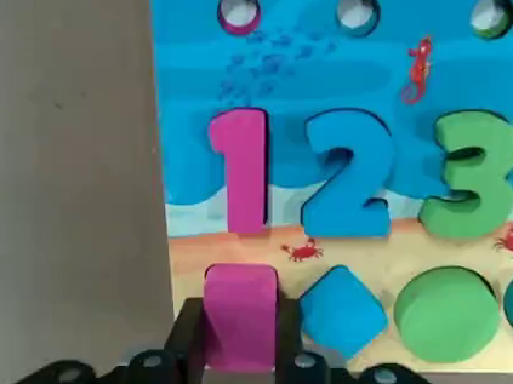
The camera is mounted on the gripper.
(1) If a tool must reach the green circle at (449, 308) from the side not facing the blue diamond at (345, 310), is that right or left, from the camera's view?
Solution: right
(2) In a 1x2 grid whose cells are indexed by increasing x, which cell contains the green circle at (449, 308), column 0 or column 1?
Solution: column 1
